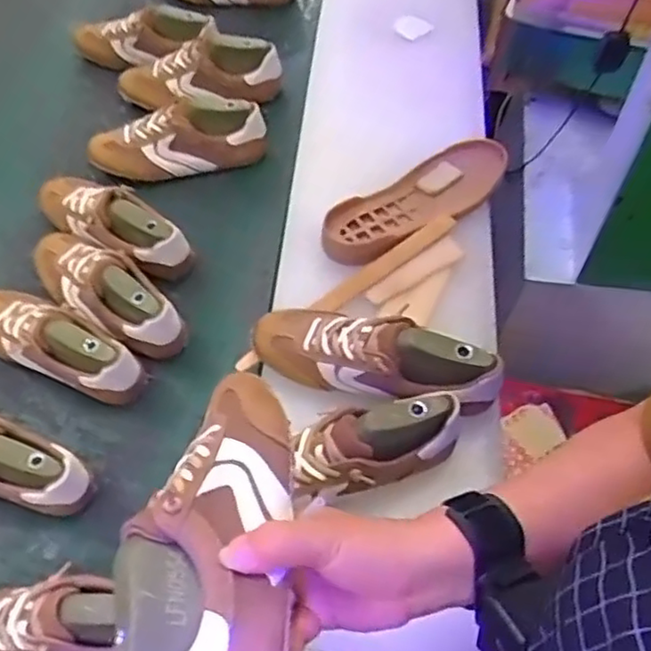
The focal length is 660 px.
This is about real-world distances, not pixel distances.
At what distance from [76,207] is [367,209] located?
38.4cm

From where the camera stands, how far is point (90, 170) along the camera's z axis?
0.952 metres

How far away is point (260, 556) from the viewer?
34.6 centimetres

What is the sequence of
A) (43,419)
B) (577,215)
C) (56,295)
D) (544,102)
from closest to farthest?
1. (43,419)
2. (56,295)
3. (577,215)
4. (544,102)

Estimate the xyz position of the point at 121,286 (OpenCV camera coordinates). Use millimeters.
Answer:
(-235, -45, 749)

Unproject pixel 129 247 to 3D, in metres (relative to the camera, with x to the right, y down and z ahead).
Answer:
(-0.250, -0.100, 0.831)

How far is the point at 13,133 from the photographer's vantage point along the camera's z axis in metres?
0.986

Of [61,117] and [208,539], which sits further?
[61,117]

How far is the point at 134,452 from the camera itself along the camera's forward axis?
72.3 cm

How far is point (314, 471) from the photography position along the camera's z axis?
576 millimetres

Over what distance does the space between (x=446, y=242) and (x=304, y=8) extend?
66.8 cm

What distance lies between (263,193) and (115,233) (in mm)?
256

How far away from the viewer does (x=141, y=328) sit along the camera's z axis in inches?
29.47

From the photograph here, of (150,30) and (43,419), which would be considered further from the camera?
(150,30)

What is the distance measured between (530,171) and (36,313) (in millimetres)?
718

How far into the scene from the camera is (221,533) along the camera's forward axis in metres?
0.363

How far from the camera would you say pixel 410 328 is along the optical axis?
2.072 ft

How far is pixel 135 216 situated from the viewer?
2.675ft

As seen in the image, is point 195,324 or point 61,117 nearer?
point 195,324

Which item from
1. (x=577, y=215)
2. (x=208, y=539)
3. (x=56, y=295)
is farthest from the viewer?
(x=577, y=215)

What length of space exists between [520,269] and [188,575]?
27.17 inches

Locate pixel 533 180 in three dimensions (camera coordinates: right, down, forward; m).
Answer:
(0.303, -0.213, 1.004)

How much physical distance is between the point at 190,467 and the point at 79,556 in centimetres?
34.1
